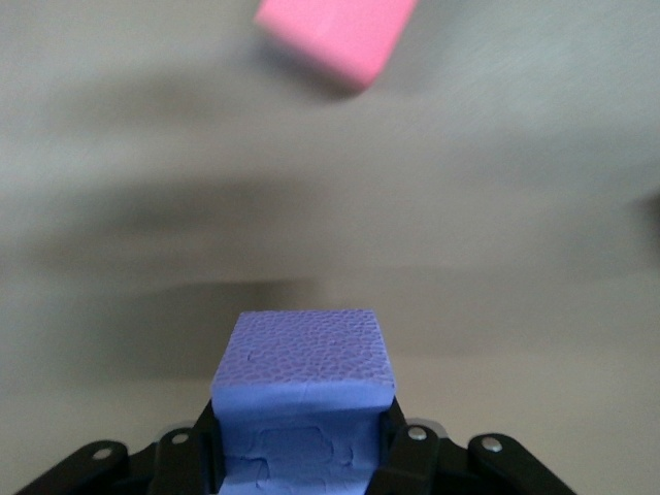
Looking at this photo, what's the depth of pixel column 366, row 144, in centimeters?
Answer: 24.6 cm
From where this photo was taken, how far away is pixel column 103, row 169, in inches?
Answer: 9.9 in
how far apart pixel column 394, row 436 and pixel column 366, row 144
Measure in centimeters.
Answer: 17.6 cm
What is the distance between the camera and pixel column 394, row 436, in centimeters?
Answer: 11.5 cm
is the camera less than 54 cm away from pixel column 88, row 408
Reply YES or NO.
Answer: YES
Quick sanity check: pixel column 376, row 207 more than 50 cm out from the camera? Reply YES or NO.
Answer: NO
